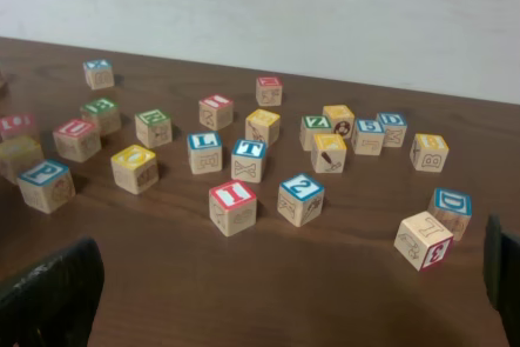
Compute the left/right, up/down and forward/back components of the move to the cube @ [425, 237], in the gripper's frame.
10.5 centimeters to the right, 12.5 centimeters down, 16.6 centimeters forward.
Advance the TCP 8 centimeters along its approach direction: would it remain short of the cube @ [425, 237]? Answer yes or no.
Yes.
